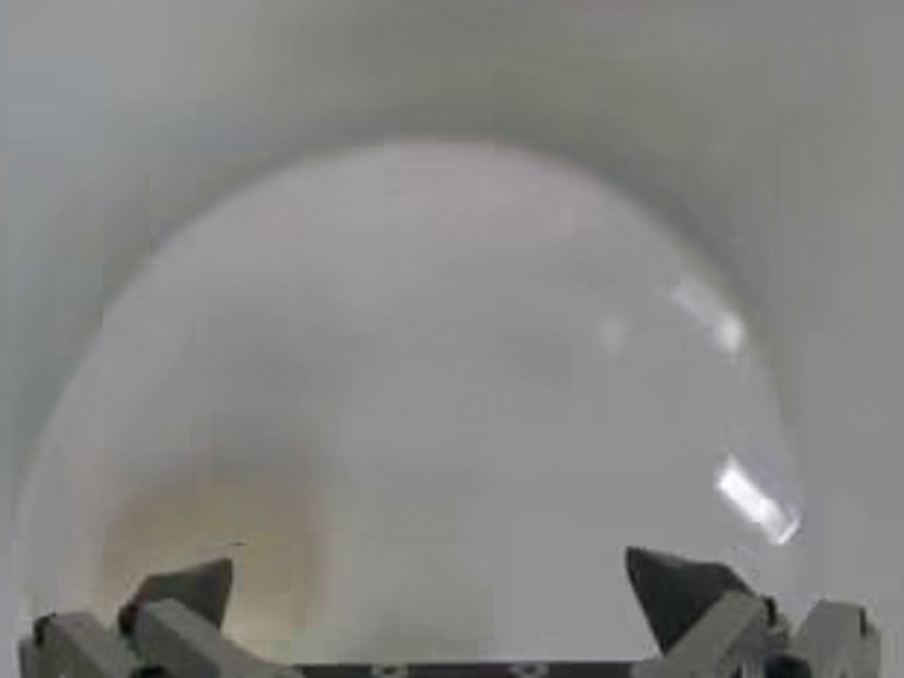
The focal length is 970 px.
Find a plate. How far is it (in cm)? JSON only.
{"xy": [415, 324], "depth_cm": 38.2}
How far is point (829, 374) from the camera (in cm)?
43.7
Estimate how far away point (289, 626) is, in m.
0.371
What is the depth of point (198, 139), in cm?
36.8
